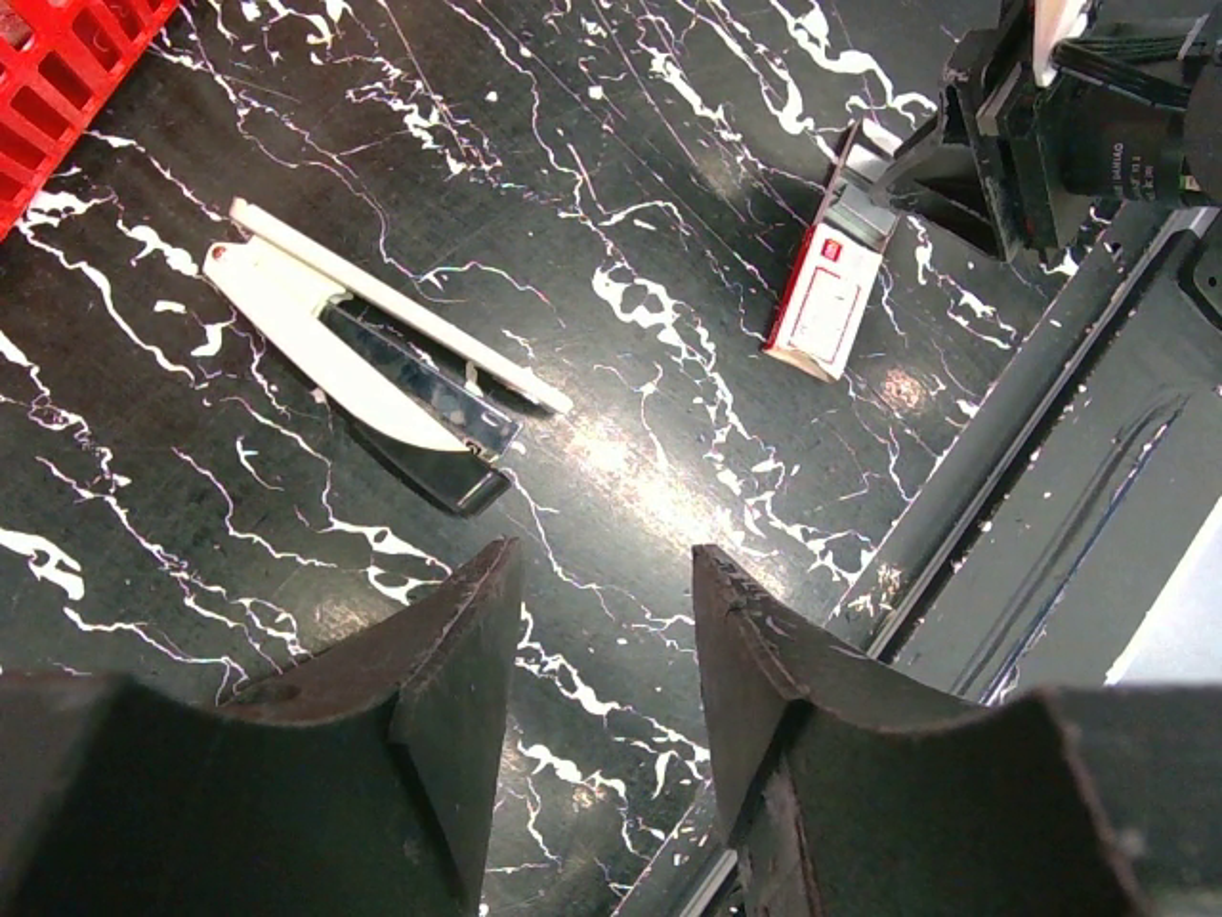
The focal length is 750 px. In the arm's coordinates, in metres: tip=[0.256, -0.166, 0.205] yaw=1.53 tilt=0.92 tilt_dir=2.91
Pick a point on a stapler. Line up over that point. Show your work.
Stapler: pixel (363, 362)
Spot straight below the gripper: (503, 521)
Offset right in the picture: about -0.060 m
Offset up in the picture: about 0.065 m
Picture right, in the arm's axes = (cos(yaw), sin(yaw)) = (cos(1.53), sin(1.53)) = (0.041, 0.999)
Picture up, in the arm's axes = (-sin(yaw), cos(yaw)) = (-0.999, 0.041)
Move = offset right * picture right + offset up * picture up = -0.060 * (0.041, 0.999) + 0.065 * (-0.999, 0.041) = (-0.067, -0.057) m
Target = tip + move = (0.256, -0.166) + (-0.067, -0.057) = (0.189, -0.223) m
Length of the move = sqrt((-0.067)^2 + (-0.057)^2) = 0.088 m
Lined up before the move (within 0.02 m)? 0.088 >= 0.02, so no
